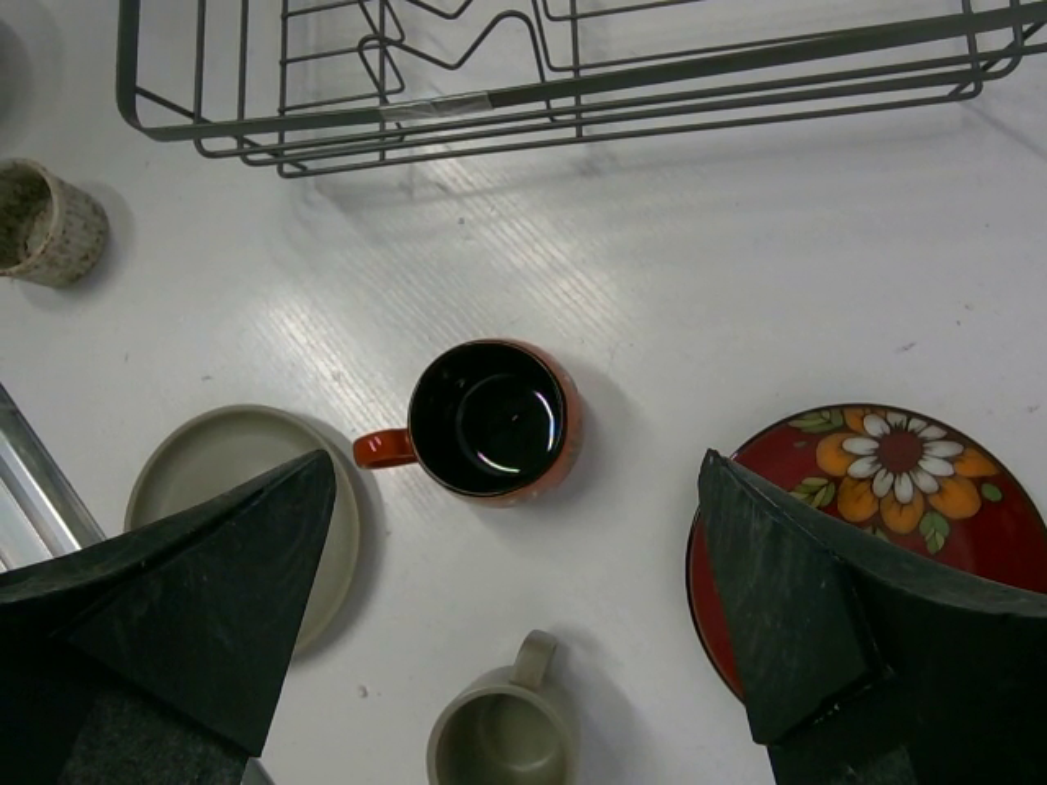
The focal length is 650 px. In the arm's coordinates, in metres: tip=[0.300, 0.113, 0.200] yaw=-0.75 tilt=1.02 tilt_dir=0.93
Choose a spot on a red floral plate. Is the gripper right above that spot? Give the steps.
Red floral plate: pixel (892, 473)
Spot straight below the gripper: (592, 474)
Offset right in the image ≈ 0.144 m
Offset up in the image ≈ 0.001 m
Image right, in the arm's axes = (cos(yaw), sin(yaw)) = (cos(-0.75), sin(-0.75)) = (0.732, -0.682)
Image up, in the arm's axes = (-sin(yaw), cos(yaw)) = (0.682, 0.732)
Move = offset right × image right + offset up × image up = 0.144 × (0.732, -0.682) + 0.001 × (0.682, 0.732) = (0.106, -0.097) m
New position = tip + move = (0.300, 0.113) + (0.106, -0.097) = (0.406, 0.016) m
Distance to move = √(0.106² + (-0.097)²) = 0.144 m
Lined up (within 0.02 m)? 0.144 ≥ 0.02, so no
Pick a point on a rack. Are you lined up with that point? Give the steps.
Rack: pixel (303, 89)
Spot straight below the gripper: (592, 474)
Offset right in the image ≈ -0.176 m
Offset up in the image ≈ 0.234 m
Image right, in the arm's axes = (cos(yaw), sin(yaw)) = (cos(-0.75), sin(-0.75)) = (0.732, -0.682)
Image up, in the arm's axes = (-sin(yaw), cos(yaw)) = (0.682, 0.732)
Move = offset right × image right + offset up × image up = -0.176 × (0.732, -0.682) + 0.234 × (0.682, 0.732) = (0.031, 0.291) m
New position = tip + move = (0.300, 0.113) + (0.031, 0.291) = (0.331, 0.404) m
Distance to move = √(0.031² + 0.291²) = 0.293 m
Lined up (within 0.02 m)? 0.293 ≥ 0.02, so no
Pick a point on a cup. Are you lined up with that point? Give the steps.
Cup: pixel (493, 429)
Spot straight below the gripper: (592, 474)
Offset right in the image ≈ -0.050 m
Offset up in the image ≈ 0.023 m
Image right, in the arm's axes = (cos(yaw), sin(yaw)) = (cos(-0.75), sin(-0.75)) = (0.732, -0.682)
Image up, in the arm's axes = (-sin(yaw), cos(yaw)) = (0.682, 0.732)
Move = offset right × image right + offset up × image up = -0.050 × (0.732, -0.682) + 0.023 × (0.682, 0.732) = (-0.021, 0.051) m
New position = tip + move = (0.300, 0.113) + (-0.021, 0.051) = (0.279, 0.164) m
Distance to move = √((-0.021)² + 0.051²) = 0.055 m
Lined up (within 0.02 m)? 0.055 ≥ 0.02, so no
